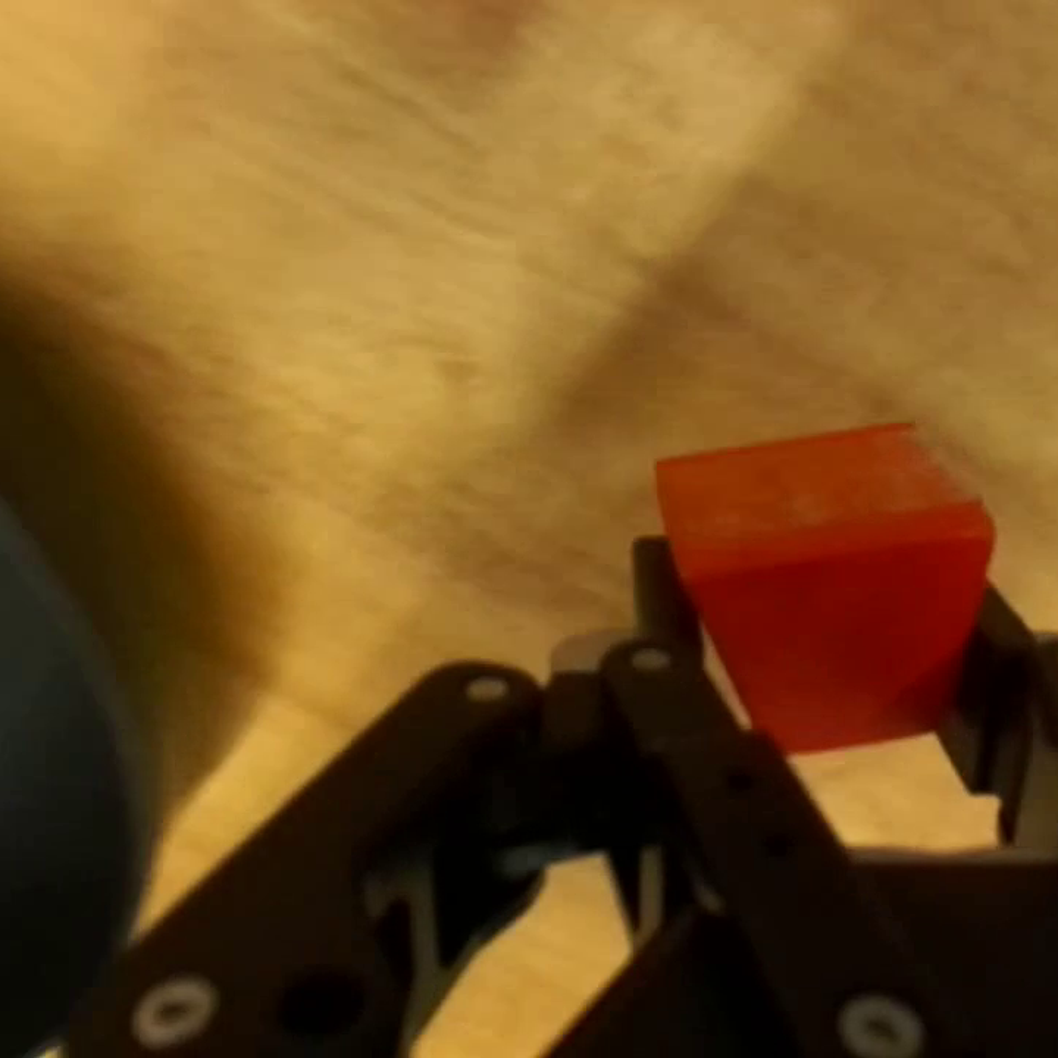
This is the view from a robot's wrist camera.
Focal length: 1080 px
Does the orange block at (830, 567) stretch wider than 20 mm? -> Yes
